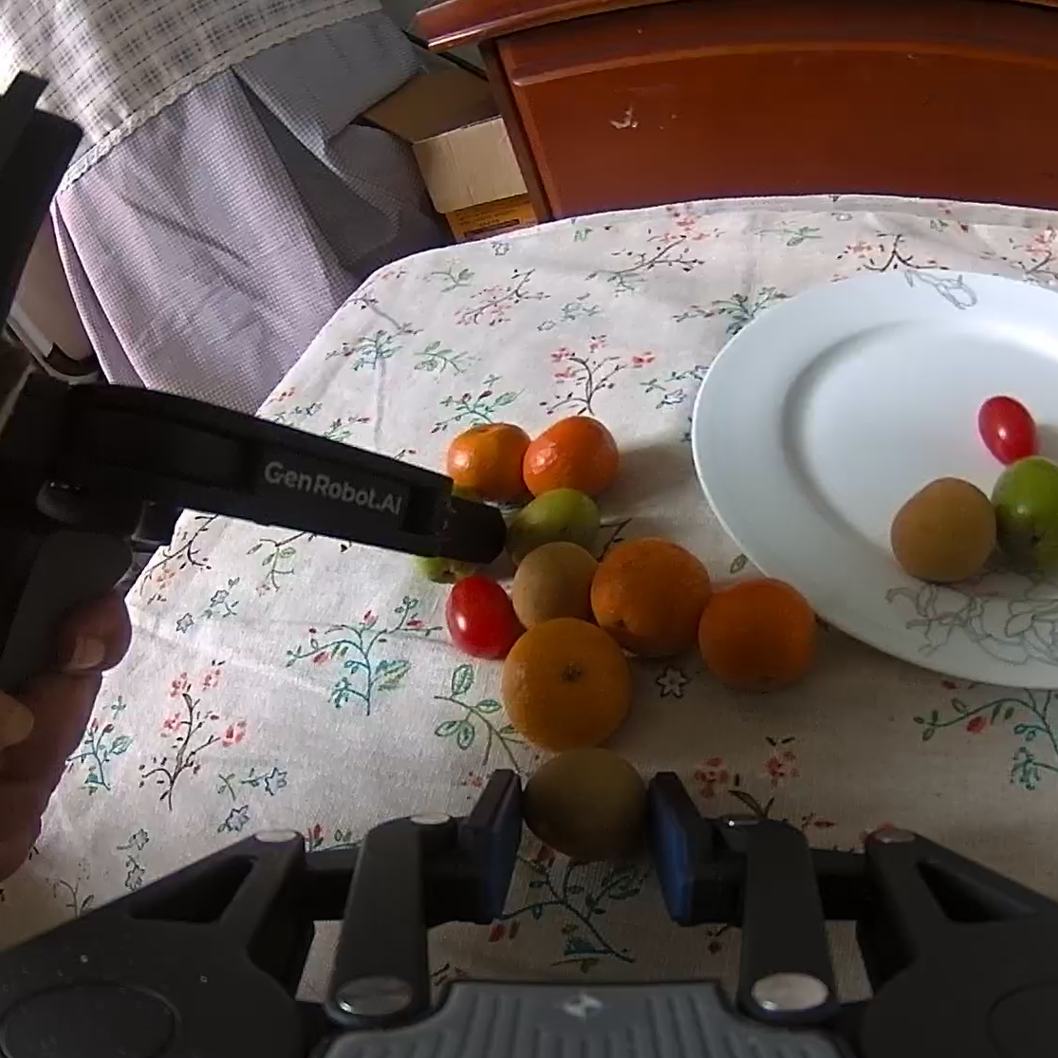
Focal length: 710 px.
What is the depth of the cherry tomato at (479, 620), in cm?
21.9
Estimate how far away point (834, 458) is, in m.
0.220
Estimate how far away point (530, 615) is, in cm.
19.8
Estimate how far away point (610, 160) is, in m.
0.338
